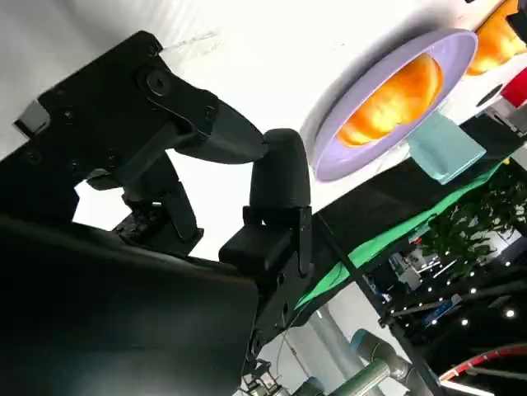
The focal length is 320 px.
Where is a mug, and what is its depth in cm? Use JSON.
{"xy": [445, 148], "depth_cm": 47.5}
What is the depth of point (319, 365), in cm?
164.9
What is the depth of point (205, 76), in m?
0.176
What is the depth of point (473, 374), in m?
4.565
